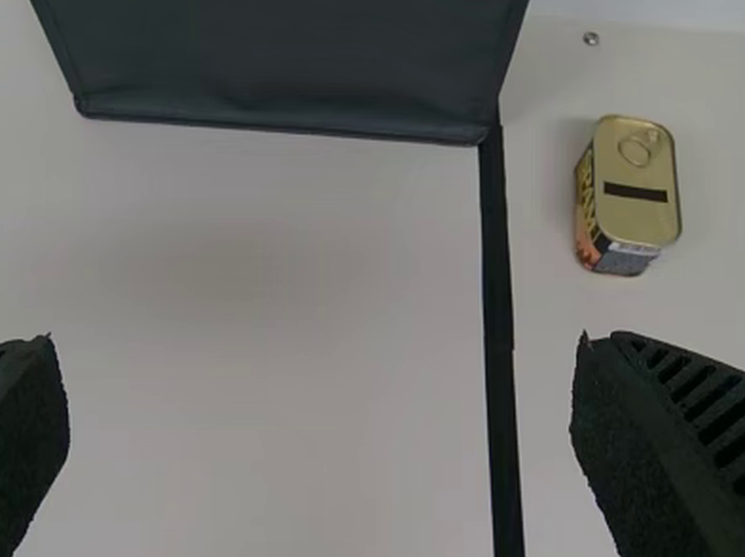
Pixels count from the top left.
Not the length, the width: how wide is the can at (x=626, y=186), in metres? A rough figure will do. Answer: roughly 0.06 metres
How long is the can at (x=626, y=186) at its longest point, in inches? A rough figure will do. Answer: roughly 4 inches
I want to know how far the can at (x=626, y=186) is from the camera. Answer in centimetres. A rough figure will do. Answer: roughly 48 centimetres
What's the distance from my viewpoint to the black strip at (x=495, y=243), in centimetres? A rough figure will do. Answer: roughly 51 centimetres
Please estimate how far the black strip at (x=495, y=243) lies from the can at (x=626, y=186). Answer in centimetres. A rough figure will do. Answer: roughly 9 centimetres
